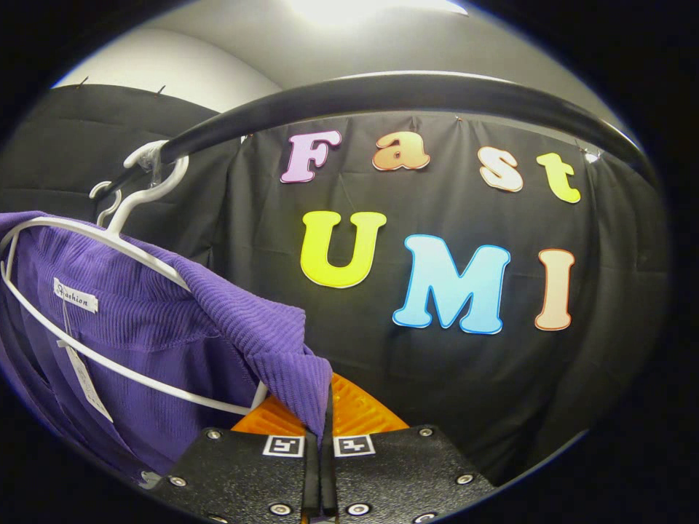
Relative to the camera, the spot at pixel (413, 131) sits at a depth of 33.1 inches.
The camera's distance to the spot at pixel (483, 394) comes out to 22.0 inches.
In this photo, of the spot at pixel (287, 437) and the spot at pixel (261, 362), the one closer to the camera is the spot at pixel (287, 437).
